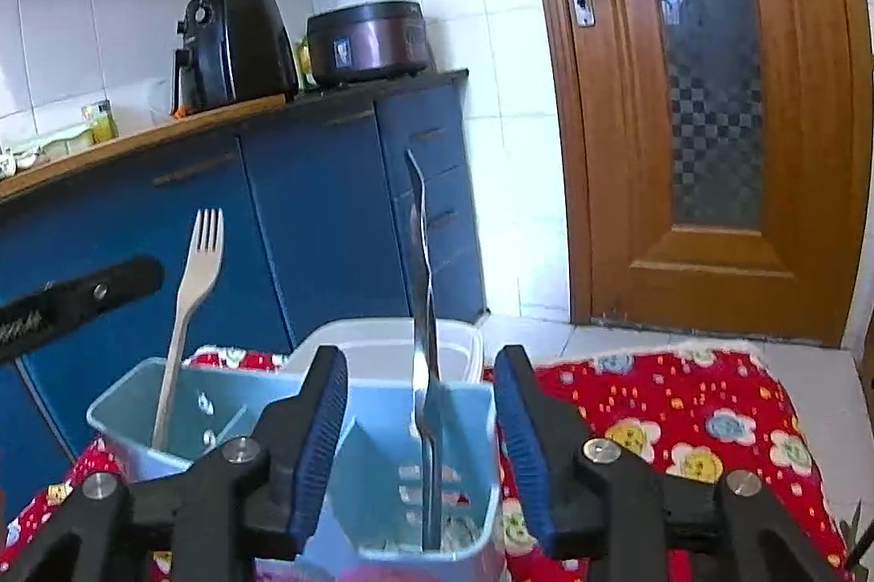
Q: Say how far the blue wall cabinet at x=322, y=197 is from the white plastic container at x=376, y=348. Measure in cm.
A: 63 centimetres
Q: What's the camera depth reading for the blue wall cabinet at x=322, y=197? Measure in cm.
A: 95 centimetres
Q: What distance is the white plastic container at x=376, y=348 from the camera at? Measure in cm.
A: 36 centimetres
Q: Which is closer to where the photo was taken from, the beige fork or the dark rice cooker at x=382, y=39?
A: The beige fork
